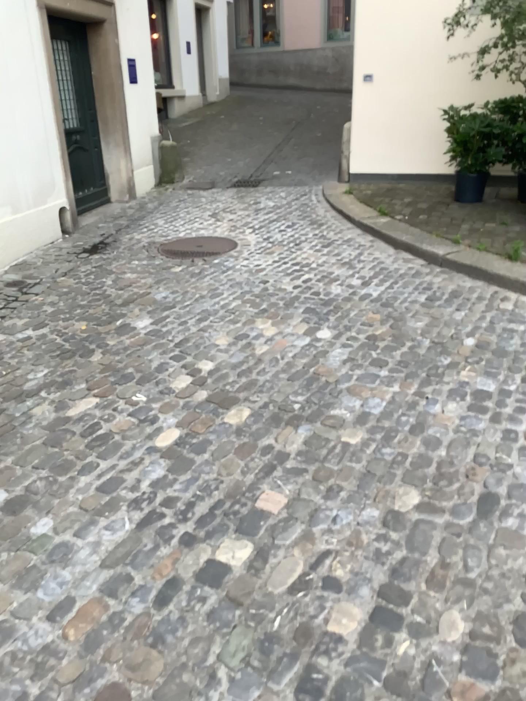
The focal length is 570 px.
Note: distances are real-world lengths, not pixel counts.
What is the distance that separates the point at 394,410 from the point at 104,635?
1535mm

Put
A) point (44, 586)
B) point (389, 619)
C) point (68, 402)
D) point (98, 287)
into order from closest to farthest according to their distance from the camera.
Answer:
point (389, 619) → point (44, 586) → point (68, 402) → point (98, 287)

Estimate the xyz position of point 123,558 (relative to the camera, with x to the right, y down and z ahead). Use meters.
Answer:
(-0.45, 0.70, 1.86)

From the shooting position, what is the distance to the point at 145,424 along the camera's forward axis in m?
2.56

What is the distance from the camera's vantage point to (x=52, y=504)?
2.12 metres

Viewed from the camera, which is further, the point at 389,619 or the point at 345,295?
the point at 345,295

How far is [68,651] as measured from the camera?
5.15 feet

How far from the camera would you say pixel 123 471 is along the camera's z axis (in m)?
2.27

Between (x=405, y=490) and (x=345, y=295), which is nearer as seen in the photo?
(x=405, y=490)

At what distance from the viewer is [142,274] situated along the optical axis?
4523 millimetres

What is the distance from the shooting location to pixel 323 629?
160 cm

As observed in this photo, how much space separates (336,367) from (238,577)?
1450 millimetres

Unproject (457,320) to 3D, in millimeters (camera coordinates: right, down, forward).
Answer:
(1203, -138, 3520)

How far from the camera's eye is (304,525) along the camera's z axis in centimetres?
197

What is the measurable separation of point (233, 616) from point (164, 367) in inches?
63.7

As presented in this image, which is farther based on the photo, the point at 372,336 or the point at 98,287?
the point at 98,287

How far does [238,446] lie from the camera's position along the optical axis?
239cm

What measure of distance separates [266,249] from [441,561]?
3462 mm

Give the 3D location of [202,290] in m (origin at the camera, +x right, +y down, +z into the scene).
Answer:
(-0.42, -0.38, 4.11)

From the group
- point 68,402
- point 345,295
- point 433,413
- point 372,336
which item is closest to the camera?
point 433,413

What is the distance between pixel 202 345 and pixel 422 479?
5.10ft

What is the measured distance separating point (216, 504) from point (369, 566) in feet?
1.93

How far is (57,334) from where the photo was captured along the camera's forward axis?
3.54 m
